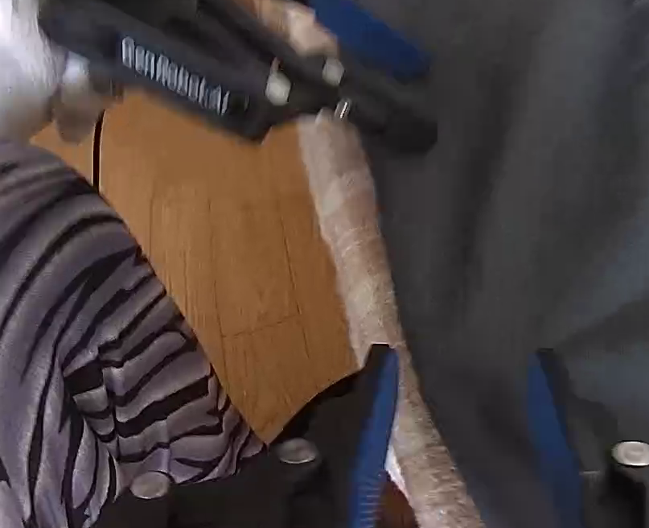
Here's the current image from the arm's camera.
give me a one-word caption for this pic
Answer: fabric
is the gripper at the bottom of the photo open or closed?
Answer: it's open
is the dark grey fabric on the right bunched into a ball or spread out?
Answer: the dark grey fabric is spread out.
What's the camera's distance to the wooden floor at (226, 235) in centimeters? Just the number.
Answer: 75.0
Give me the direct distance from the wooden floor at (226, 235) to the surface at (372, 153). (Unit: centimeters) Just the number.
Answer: 59.3
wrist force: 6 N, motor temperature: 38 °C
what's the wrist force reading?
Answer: 6 N
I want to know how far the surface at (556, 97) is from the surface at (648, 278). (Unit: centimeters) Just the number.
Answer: 8.0
